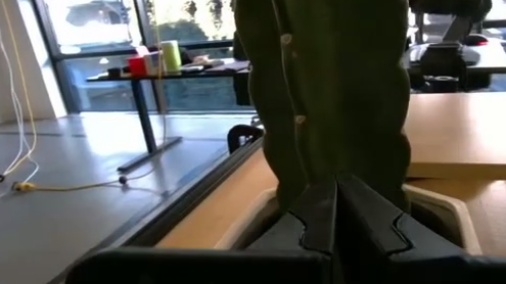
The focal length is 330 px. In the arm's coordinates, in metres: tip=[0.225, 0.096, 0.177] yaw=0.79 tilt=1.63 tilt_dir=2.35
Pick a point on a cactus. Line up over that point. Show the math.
Cactus: pixel (324, 59)
Where the gripper would land: below the image
Error right in the image ≈ 0.003 m
Error up in the image ≈ 0.017 m
Image right, in the arm's axes = (cos(yaw), sin(yaw)) = (cos(0.79), sin(0.79)) = (0.704, 0.710)
Image up, in the arm's axes = (-sin(yaw), cos(yaw)) = (-0.710, 0.704)
Move = error right × image right + error up × image up = 0.003 × (0.704, 0.710) + 0.017 × (-0.710, 0.704) = (-0.010, 0.014) m
Goal = tip + move = (0.225, 0.096) + (-0.010, 0.014) = (0.215, 0.110) m
Length of the move = √((-0.010)² + 0.014²) = 0.017 m
Lined up before moving (within 0.02 m)? 0.017 < 0.02, so yes
